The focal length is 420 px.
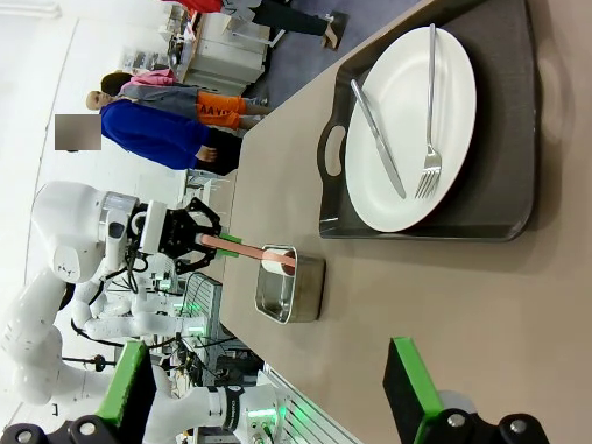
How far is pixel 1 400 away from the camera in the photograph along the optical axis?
3.714 m

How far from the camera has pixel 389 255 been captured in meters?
0.527

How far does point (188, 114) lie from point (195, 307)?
1.438 m

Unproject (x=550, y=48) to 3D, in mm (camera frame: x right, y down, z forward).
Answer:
(239, -164, 323)

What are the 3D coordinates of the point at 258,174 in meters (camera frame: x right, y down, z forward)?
(-0.098, -0.125, 1.094)

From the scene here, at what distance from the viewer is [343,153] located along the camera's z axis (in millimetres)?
661

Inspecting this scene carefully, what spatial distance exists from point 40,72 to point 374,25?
373.8 centimetres

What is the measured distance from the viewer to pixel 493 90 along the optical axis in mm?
391

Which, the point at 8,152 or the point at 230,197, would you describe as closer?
the point at 230,197

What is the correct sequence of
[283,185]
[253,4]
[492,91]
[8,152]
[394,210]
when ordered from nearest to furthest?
[492,91], [394,210], [283,185], [253,4], [8,152]

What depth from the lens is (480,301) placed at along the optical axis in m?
0.375

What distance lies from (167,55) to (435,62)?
428.8 centimetres

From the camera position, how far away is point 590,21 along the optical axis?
0.279m

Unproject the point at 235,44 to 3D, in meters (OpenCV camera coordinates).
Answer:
(-0.568, -1.725, 3.845)

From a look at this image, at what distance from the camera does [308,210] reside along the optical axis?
77.3 cm

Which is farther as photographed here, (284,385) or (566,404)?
(284,385)

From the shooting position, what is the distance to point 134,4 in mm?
4165

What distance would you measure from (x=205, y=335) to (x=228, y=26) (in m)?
2.920

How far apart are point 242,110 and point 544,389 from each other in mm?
3145

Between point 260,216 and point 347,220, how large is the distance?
1.434ft

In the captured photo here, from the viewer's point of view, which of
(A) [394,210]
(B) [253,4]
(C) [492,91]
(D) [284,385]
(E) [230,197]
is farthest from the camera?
(B) [253,4]

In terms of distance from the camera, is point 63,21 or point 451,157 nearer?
point 451,157

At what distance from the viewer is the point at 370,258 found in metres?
0.565
